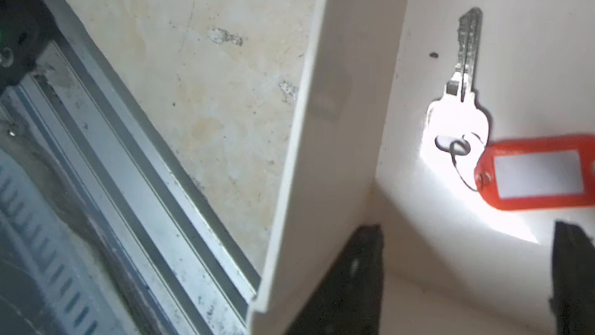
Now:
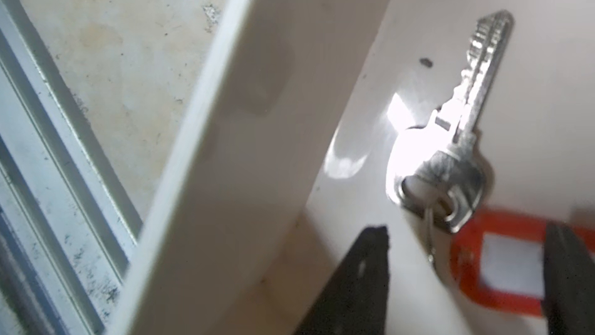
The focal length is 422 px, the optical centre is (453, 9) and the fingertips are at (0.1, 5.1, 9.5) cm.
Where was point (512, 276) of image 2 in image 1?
[521, 185]
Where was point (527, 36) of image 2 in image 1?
[492, 19]
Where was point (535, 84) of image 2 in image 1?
[504, 48]
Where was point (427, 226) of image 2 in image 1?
[455, 166]
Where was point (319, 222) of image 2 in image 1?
[385, 185]
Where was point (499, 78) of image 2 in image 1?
[481, 51]
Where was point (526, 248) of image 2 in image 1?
[527, 161]
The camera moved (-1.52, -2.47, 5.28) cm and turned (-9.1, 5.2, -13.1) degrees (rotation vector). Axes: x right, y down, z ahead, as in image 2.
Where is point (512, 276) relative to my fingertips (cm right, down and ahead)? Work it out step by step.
Same point in image 1: (521, 185)
Lens distortion: small
With the camera's turn undone = (521, 185) rotated by (9.1, -5.2, 13.1) degrees = (448, 116)
Disparity in y = 116 − 276 = -160 px
Pixels from centre = 116 − 9 = 107 px
Depth = (focal length × move down − pixels from centre × move ahead) ÷ disparity = (422 × (-2.47) − 107 × 5.28) ÷ (-160) = (-1042.34 − 564.96) ÷ (-160) = -1607.3 ÷ (-160) = 10.0 cm
Right of the camera ≈ 1.4 cm
Down from the camera ≈ 5.9 cm
Offset = (right, down, depth) − fingertips = (1.4, 5.9, 10.0) − (0.1, 5.1, 9.5) = (1.3, 0.8, 0.5) cm
Between the fingers? yes
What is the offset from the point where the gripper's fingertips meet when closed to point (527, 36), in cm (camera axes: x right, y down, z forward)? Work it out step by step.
Same point in image 1: (492, 19)
Lens distortion: small
With the camera's turn undone = (492, 19) rotated by (9.1, -5.2, 13.1) degrees = (458, -43)
Disparity in y = -43 − 36 = -79 px
Pixels from centre = -43 − 9 = -52 px
Depth = (focal length × move down − pixels from centre × move ahead) ÷ disparity = (422 × (-2.47) − (-52) × 5.28) ÷ (-79) = (-1042.34 − (-274.56)) ÷ (-79) = -767.78 ÷ (-79) = 9.7 cm
Right of the camera = (x − centre x) × depth ÷ focal length = (527 − 453) × 9.7 ÷ 422 = 1.7 cm
Down from the camera = (y − centre y) × depth ÷ focal length = (36 − 9) × 9.7 ÷ 422 = 0.6 cm
Offset = (right, down, depth) − fingertips = (1.7, 0.6, 9.7) − (0.1, 5.1, 9.5) = (1.6, -4.5, 0.2) cm
Between the fingers? no
